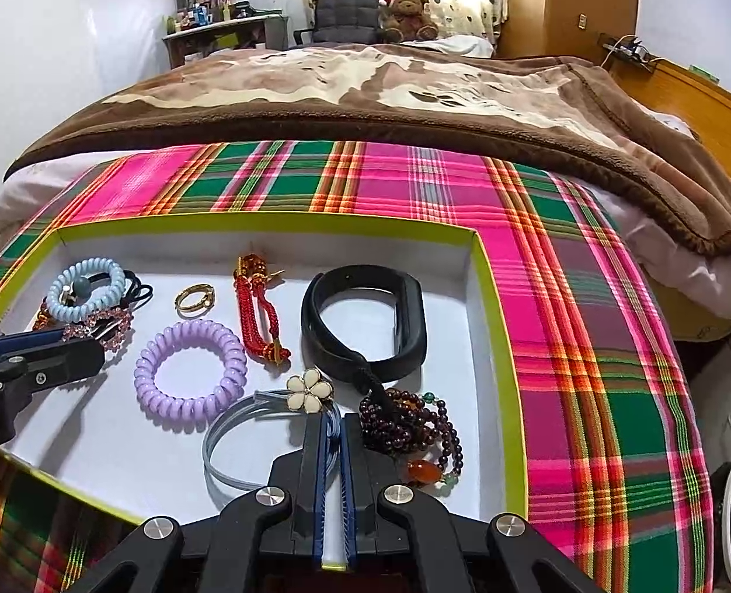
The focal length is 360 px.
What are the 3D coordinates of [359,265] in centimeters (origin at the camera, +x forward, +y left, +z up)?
(17.7, 0.3, 1.5)

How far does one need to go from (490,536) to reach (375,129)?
1.506ft

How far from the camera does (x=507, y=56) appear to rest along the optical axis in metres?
1.769

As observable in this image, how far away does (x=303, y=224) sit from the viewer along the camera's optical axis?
0.182 m

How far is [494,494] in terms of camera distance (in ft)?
0.337

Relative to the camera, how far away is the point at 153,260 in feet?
0.639

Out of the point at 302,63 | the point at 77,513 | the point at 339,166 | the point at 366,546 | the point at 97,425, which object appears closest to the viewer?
the point at 366,546

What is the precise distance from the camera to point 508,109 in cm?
77.4

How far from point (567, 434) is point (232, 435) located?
5.63 inches

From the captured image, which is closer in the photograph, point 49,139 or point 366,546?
point 366,546

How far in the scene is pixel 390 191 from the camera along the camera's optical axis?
10.47 inches

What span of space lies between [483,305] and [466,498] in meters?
0.082

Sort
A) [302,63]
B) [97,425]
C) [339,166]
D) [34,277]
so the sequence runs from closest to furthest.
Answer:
[97,425]
[34,277]
[339,166]
[302,63]

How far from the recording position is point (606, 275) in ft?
0.688

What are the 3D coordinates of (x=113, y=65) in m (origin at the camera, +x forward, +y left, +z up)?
(1.289, 1.299, 1.327)

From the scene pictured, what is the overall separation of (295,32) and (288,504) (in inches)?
102.54

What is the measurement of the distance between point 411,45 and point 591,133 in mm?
1529

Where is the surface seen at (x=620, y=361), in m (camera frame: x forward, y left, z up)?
(0.160, -0.142, -0.031)

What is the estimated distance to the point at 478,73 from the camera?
42.11 inches

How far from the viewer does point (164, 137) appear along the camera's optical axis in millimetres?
457

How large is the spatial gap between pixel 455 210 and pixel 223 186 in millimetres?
184

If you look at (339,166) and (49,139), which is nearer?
(339,166)

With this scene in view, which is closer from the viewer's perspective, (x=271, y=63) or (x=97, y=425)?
(x=97, y=425)
